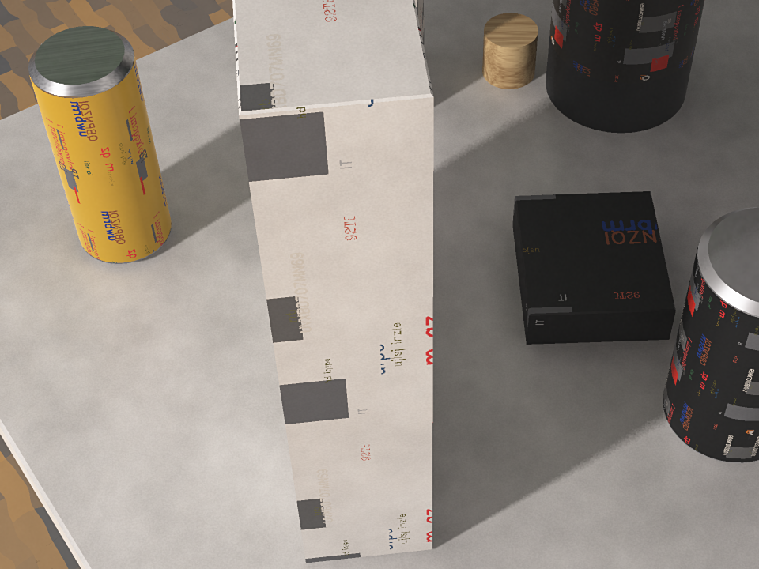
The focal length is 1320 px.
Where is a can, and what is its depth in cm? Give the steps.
Location: (102, 142)
Opposite edges: (54, 156), (151, 132)
Apparent span = sqrt((151 - 54)^2 + (156 - 132)^2) = 100 px
True span ≈ 5.1 cm
Depth = focal length * true span / apparent span = 1320 * 5.1 / 100 = 67.3 cm
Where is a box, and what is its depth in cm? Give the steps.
Location: (345, 258)
Opposite edges: (264, 282), (432, 272)
Apparent span = sqrt((432 - 264)^2 + (282 - 272)^2) = 168 px
True span ≈ 6.0 cm
Depth = focal length * true span / apparent span = 1320 * 6.0 / 168 = 47.1 cm
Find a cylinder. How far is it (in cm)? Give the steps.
Location: (509, 50)
Opposite edges: (507, 89), (512, 13)
Apparent span = sqrt((512 - 507)^2 + (89 - 13)^2) = 76 px
True span ≈ 4.7 cm
Depth = focal length * true span / apparent span = 1320 * 4.7 / 76 = 81.6 cm
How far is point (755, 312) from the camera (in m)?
0.566
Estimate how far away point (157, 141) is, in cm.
81.5
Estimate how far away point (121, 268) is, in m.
0.750
